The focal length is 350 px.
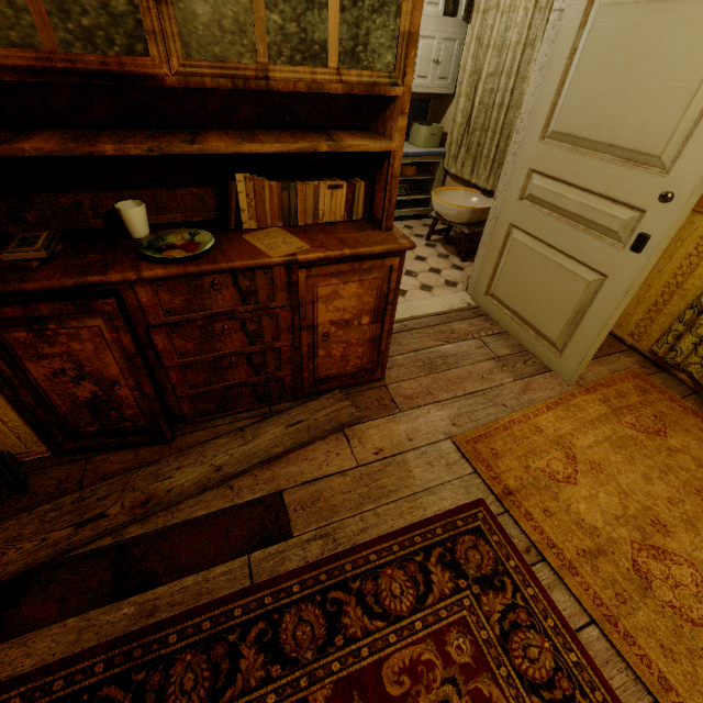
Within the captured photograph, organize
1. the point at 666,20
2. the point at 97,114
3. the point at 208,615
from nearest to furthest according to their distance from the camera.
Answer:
the point at 208,615
the point at 97,114
the point at 666,20

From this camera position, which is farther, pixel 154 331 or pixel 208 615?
pixel 154 331

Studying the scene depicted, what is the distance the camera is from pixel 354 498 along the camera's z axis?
67.4 inches

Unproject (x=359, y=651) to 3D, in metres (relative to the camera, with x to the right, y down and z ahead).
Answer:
(0.03, 1.08, 1.27)

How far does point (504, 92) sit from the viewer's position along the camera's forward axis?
332 cm

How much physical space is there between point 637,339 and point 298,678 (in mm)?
3081

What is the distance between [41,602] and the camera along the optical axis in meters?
1.34

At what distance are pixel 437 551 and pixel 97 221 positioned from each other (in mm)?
2143

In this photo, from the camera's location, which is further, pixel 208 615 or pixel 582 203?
pixel 582 203

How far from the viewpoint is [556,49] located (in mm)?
2025

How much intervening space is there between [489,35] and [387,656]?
467 centimetres

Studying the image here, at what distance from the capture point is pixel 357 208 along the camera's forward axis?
6.13 feet

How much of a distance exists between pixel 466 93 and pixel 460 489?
13.3 feet

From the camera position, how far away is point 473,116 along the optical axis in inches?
142

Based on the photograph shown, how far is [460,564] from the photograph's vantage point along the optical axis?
1506 millimetres

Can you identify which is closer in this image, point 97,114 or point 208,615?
point 208,615

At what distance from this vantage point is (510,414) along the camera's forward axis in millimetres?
2158

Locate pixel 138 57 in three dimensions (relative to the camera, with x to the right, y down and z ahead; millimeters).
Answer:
(-641, -887, 1061)

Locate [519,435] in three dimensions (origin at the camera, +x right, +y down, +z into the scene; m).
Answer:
(0.97, 0.49, 2.04)

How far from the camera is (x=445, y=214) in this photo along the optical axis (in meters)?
3.62

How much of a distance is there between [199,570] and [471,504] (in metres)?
1.25

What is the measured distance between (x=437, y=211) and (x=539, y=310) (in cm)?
174

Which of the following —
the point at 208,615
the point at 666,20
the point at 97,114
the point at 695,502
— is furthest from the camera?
the point at 695,502
